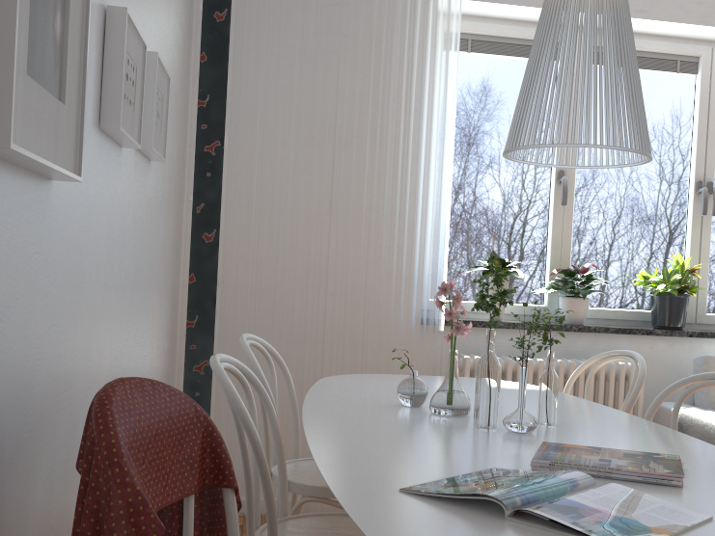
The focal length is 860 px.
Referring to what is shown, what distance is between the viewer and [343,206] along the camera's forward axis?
3.91 meters

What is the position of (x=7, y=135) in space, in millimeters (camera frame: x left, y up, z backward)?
(455, 172, -1147)

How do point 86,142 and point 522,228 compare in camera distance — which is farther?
point 522,228

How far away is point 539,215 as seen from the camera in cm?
435

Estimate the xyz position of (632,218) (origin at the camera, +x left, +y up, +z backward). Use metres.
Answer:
(-1.43, 0.26, -4.40)

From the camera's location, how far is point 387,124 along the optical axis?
397 cm

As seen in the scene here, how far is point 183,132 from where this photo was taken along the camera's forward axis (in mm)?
3680

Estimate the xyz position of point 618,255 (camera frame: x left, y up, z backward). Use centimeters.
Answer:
(-136, 6, -440)

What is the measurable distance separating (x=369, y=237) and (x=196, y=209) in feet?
2.59

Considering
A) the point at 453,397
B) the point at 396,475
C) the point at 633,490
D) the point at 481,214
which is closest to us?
the point at 633,490

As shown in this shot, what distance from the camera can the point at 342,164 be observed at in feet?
12.9

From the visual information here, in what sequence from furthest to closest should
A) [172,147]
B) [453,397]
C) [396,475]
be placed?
[172,147] → [453,397] → [396,475]

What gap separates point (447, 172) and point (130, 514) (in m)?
2.98

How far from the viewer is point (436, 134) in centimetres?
395

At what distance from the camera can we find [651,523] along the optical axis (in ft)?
3.94

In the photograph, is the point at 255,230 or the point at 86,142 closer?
the point at 86,142

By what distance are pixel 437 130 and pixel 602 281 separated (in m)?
1.12

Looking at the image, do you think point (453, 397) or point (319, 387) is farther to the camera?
point (319, 387)

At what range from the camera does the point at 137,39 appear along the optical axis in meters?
2.13

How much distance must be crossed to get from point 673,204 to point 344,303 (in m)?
1.86

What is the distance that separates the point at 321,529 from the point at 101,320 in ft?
2.38

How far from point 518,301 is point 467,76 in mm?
1167

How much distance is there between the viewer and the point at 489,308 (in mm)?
1965
